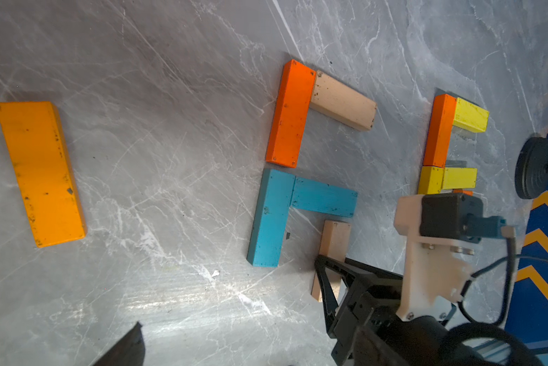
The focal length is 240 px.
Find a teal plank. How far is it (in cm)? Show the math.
Location: (271, 216)
Edges: (261, 266), (280, 171)
Apparent span = sqrt((280 - 261)**2 + (266 - 171)**2) = 97 px
Actual span ~ 8.9 cm
Distance = focal length * actual span / apparent span = 240 * 8.9 / 97 = 22.0 cm
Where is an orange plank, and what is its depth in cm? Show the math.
Location: (297, 84)
Edges: (275, 109), (306, 116)
Apparent span = sqrt((306 - 275)**2 + (116 - 109)**2) = 32 px
Actual span ~ 3.2 cm
Distance = focal length * actual span / apparent span = 240 * 3.2 / 32 = 24.0 cm
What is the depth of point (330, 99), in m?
0.239
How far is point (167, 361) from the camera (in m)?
0.222
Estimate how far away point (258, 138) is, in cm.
22.8
